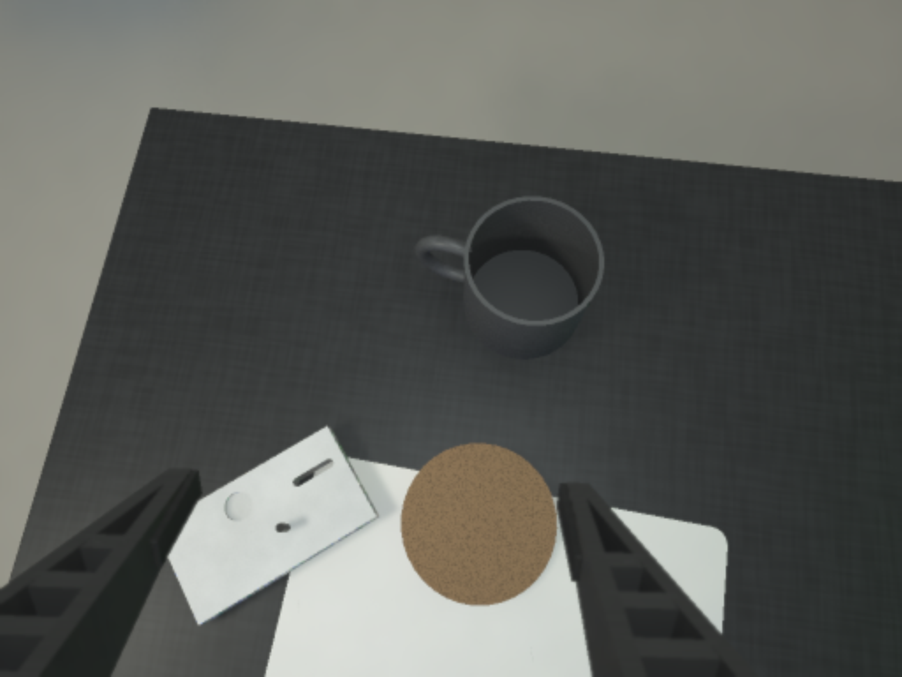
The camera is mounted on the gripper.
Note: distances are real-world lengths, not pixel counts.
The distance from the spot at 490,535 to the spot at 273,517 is 143 mm.
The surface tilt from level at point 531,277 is 0°.
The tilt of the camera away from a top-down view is 17°.
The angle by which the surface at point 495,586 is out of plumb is 90°.
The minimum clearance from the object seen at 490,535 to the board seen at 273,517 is 15 mm.
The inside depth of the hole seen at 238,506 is 3 mm.
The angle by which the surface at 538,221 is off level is 90°.
